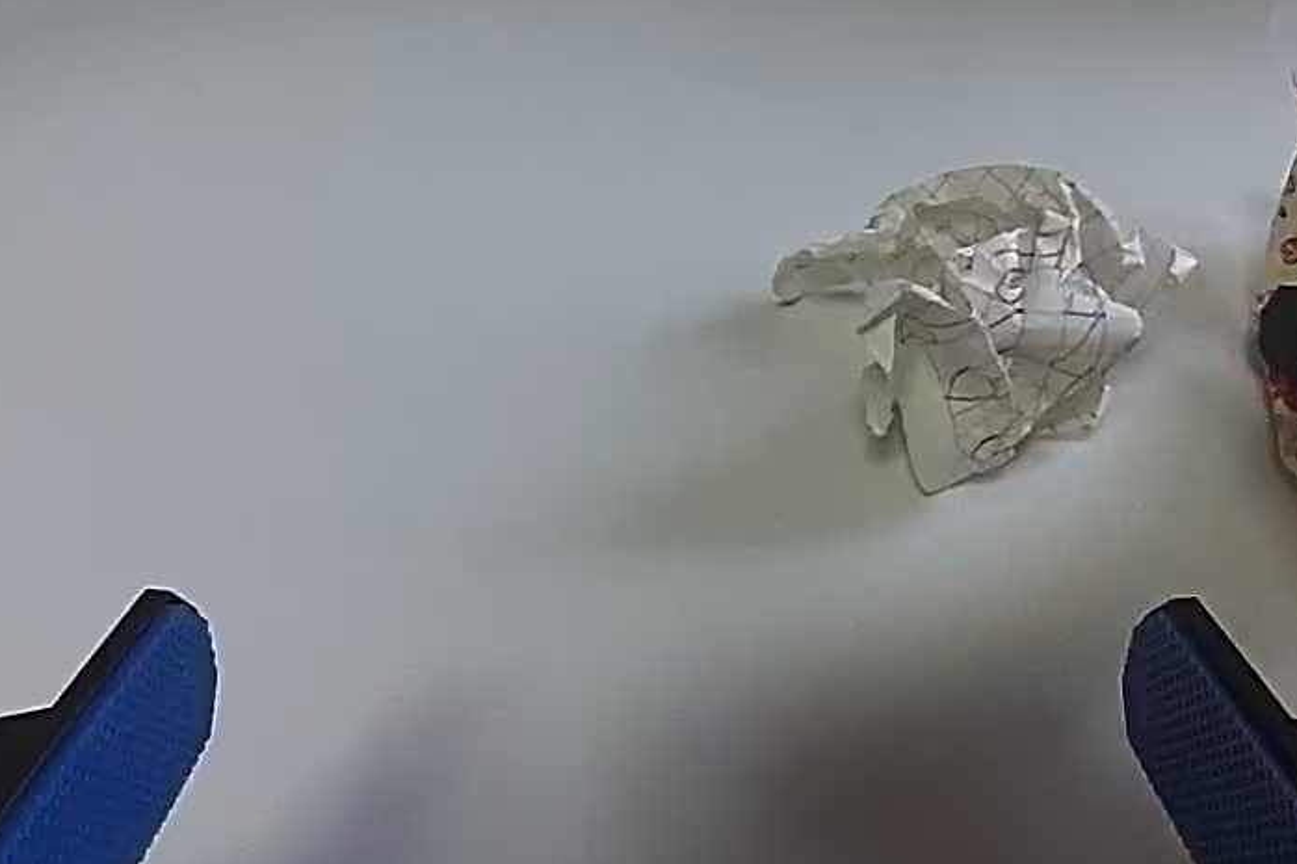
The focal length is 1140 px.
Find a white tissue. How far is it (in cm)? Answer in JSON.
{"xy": [1006, 287], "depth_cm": 18.3}
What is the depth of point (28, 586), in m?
0.185
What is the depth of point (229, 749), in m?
0.163
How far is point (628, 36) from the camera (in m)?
0.344
